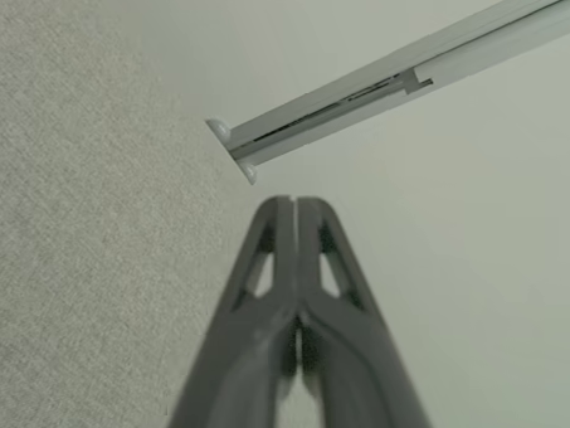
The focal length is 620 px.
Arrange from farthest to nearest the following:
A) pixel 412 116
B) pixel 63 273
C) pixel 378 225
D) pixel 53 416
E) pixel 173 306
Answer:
pixel 378 225 > pixel 412 116 > pixel 173 306 > pixel 63 273 > pixel 53 416

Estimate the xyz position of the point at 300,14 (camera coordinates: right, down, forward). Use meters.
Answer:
(0.019, -0.236, 0.713)

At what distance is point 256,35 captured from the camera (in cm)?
73.1

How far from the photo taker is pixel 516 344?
40.19 inches

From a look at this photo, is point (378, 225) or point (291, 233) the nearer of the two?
point (291, 233)

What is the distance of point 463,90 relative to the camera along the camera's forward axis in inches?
29.82

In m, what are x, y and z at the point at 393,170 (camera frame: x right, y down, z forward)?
(0.149, -0.060, 0.831)

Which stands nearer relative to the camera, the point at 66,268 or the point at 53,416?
the point at 53,416

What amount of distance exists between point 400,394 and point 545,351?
106.9 cm

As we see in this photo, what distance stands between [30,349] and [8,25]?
14.7 centimetres

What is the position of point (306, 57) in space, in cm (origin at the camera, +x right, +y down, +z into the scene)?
(2.8, -19.3, 74.5)

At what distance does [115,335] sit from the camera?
0.259 m

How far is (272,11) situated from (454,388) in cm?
73.5

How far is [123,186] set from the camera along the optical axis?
30.5 cm

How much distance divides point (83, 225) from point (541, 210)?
2.443 ft

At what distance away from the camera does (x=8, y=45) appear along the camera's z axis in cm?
26.9

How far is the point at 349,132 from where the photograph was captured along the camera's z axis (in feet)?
2.629

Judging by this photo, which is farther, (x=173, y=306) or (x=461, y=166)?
(x=461, y=166)

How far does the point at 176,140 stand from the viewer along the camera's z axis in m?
0.386

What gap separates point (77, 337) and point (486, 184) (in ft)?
2.305

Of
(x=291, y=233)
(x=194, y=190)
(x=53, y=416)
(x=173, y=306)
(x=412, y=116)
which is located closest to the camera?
(x=291, y=233)

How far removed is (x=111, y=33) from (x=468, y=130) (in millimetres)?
545

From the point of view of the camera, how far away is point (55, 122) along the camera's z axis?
10.93 inches
